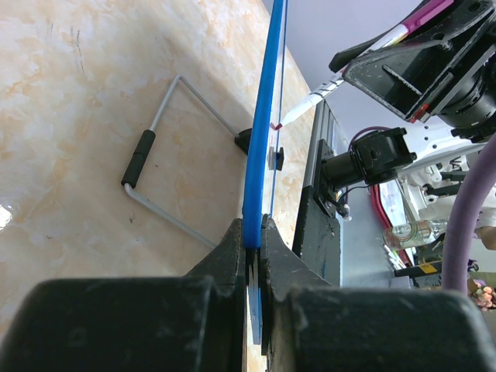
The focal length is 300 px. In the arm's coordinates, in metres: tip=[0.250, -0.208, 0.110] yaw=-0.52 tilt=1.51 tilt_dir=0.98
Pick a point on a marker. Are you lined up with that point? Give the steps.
Marker: pixel (417, 22)
Going straight down, the gripper lands at: (134, 268)
Gap right in the picture ≈ 0.066 m
Gap up in the picture ≈ 0.168 m
Picture right, in the arm's axes = (cos(yaw), sin(yaw)) = (cos(-0.52), sin(-0.52)) = (0.868, -0.497)
Picture up, in the arm's axes = (-sin(yaw), cos(yaw)) = (0.497, 0.868)
Move = gap right × picture right + gap up × picture up = 0.066 × (0.868, -0.497) + 0.168 × (0.497, 0.868) = (0.141, 0.113) m
Target = tip + move = (0.250, -0.208) + (0.141, 0.113) = (0.391, -0.095) m
Length of the move = √(0.141² + 0.113²) = 0.181 m
Lined up (within 0.02 m)? 0.181 ≥ 0.02, so no
